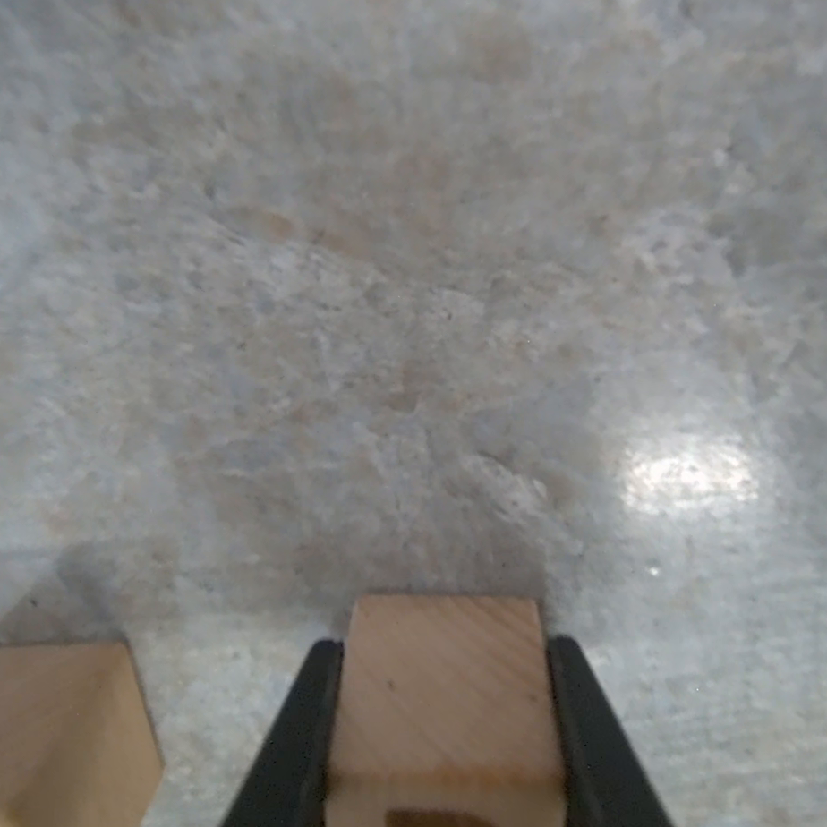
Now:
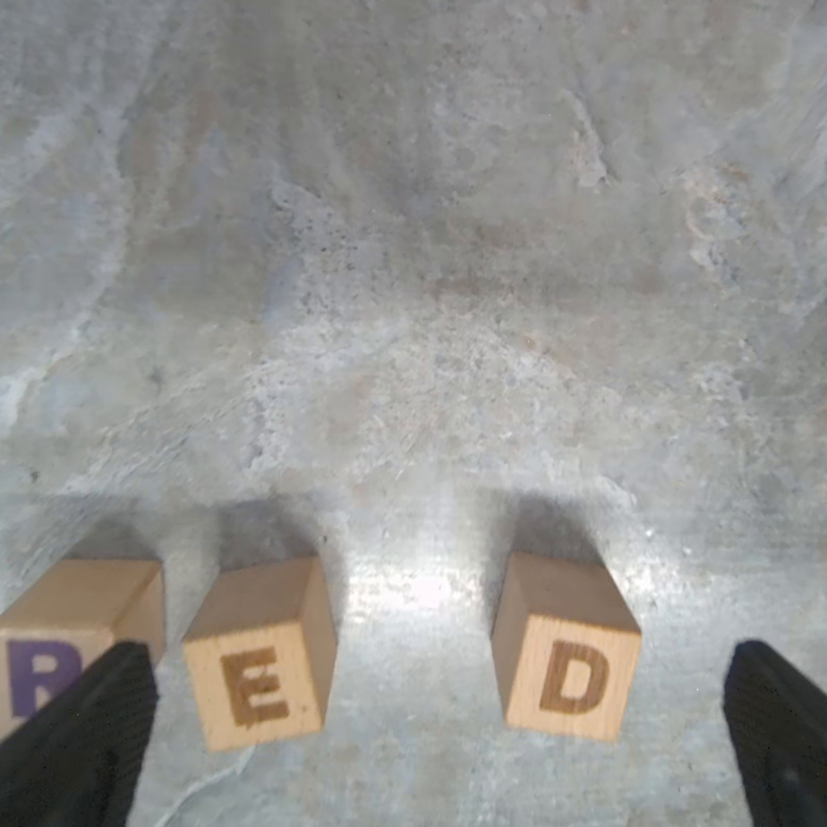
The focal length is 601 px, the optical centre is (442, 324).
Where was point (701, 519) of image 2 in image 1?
[674, 510]
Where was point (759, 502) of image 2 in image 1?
[787, 467]
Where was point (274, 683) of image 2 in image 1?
out of view
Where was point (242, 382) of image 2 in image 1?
out of view
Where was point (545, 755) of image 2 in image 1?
out of view
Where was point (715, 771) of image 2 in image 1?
out of view
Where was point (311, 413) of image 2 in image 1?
out of view
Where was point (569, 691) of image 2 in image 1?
out of view
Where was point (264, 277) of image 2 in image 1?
out of view
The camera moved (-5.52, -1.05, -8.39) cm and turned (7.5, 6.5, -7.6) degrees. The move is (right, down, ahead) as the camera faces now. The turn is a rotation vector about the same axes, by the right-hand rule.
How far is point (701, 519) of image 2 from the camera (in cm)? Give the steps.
Match in image 1: (674, 510)
Lens distortion: small, but non-square pixels can throw off triangulation
Depth by eye ≈ 17.7 cm
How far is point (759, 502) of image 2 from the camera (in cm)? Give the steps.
Match in image 1: (787, 467)
Lens distortion: small, but non-square pixels can throw off triangulation
Depth by eye ≈ 17.7 cm
